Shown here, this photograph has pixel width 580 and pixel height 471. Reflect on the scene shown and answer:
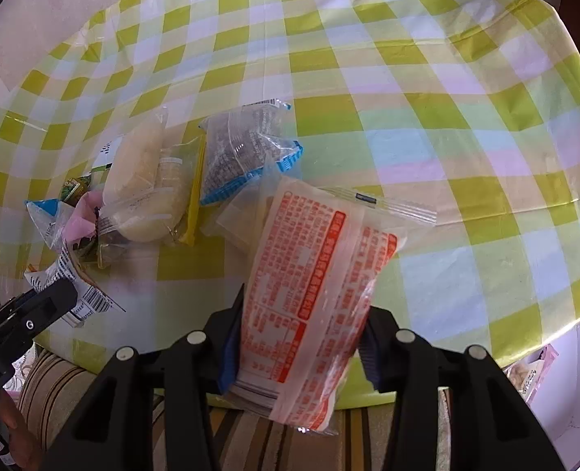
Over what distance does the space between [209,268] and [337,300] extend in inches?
4.23

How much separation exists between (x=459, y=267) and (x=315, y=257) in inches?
4.54

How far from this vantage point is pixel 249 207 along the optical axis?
0.502 feet

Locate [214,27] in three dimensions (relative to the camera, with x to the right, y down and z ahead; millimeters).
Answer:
(-133, -346, 300)

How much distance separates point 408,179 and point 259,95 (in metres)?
0.17

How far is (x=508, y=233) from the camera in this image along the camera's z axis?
0.449 ft

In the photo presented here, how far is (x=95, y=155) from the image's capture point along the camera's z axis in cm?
25.0

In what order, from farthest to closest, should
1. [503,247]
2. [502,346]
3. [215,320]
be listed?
[503,247]
[502,346]
[215,320]

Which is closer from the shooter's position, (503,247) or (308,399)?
(308,399)

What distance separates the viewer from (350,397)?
120 mm

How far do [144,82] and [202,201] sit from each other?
0.31 metres

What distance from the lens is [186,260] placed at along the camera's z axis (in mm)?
168

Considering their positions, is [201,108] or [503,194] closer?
[503,194]

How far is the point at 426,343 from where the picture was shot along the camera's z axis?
69 millimetres

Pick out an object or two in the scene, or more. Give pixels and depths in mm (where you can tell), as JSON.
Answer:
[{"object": "round table", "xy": [445, 102], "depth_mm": 193}, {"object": "white bin", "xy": [579, 387]}]

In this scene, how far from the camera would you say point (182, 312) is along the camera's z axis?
153 mm

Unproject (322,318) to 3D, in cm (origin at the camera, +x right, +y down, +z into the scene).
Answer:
(1.1, 2.8, 8.1)

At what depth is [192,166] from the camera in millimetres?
164
